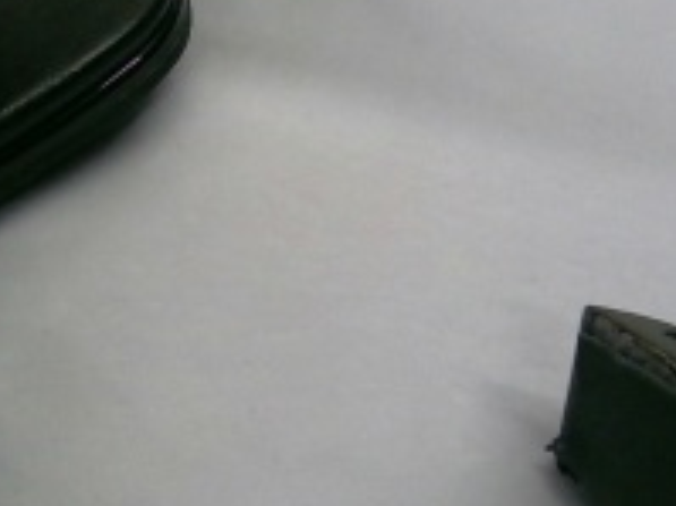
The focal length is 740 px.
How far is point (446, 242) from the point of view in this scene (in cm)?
13.2

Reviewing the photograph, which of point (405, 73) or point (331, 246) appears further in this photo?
point (405, 73)

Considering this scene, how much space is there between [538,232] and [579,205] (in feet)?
0.035

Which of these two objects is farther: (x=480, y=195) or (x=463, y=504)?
(x=480, y=195)

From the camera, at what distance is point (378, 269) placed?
0.127 metres

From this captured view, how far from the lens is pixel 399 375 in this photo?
0.381ft

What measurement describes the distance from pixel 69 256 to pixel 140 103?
0.030 meters

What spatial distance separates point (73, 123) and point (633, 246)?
9.7cm

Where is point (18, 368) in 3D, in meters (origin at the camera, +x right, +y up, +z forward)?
(-0.048, -0.017, 0.105)

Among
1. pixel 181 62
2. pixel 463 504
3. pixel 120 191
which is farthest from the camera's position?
pixel 181 62

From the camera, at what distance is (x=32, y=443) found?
0.099 meters

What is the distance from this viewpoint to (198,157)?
134 millimetres

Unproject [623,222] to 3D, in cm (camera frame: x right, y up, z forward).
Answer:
(4.8, 0.5, 14.1)

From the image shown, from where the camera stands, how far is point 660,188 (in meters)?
0.147

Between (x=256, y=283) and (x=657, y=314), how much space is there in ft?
0.213

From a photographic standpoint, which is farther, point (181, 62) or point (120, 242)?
point (181, 62)

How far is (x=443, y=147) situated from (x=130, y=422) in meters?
0.077

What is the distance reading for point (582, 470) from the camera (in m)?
0.095

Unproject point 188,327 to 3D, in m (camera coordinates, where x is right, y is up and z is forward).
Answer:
(-0.023, -0.012, 0.114)

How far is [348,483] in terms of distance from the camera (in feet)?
0.344

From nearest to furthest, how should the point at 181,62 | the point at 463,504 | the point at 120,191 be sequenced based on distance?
the point at 463,504 < the point at 120,191 < the point at 181,62

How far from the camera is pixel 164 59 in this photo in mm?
127
